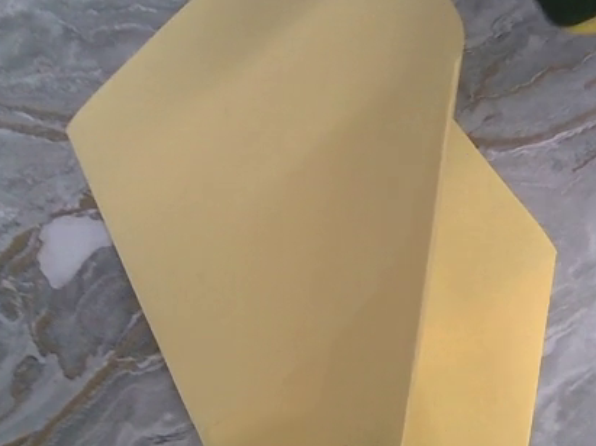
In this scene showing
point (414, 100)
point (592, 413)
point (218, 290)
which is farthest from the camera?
point (414, 100)

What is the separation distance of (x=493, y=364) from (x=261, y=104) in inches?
3.66

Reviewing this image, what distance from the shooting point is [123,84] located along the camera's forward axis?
172mm

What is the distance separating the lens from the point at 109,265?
0.146m

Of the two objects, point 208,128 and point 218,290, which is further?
point 208,128

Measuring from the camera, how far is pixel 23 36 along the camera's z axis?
0.186 m

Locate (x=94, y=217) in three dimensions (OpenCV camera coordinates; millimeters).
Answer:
(-52, -1, 153)

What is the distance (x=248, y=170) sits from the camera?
0.501 feet

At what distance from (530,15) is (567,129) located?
4.3 cm

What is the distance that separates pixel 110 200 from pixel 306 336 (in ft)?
0.210

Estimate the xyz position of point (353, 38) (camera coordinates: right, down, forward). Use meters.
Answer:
(0.017, -0.054, 0.172)

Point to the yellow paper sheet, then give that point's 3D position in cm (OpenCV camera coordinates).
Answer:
[311, 212], at (0.4, -0.3, 14.5)

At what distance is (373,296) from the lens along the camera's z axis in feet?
0.434

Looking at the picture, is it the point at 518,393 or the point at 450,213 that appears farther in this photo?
the point at 450,213

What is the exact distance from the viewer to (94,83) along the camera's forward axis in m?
0.174

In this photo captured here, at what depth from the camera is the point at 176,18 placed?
0.184 meters

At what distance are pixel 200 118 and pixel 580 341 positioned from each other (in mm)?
114

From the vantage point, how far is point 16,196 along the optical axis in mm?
159
